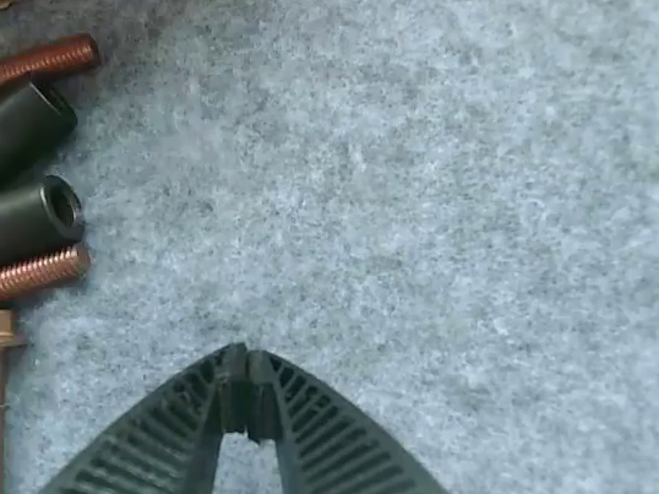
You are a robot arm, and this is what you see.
How far off is the spot at (499, 401) from whoever took this picture? approx. 0.129 meters
Distance of the spot at (292, 204) relative to the spot at (168, 351)? approx. 0.049 meters
Estimate the camera's range to the spot at (292, 204). approx. 0.142 meters
What's the as-the-crow-flies distance from the spot at (50, 276) to the spot at (229, 438)? approx. 0.062 meters
How far away does the spot at (168, 351) sit from the point where this was shot? approx. 0.141 meters
Report the depth value at the spot at (508, 461). approx. 0.127 meters
Is it more than 0.3 meters from the camera to the spot at (50, 276)? nope
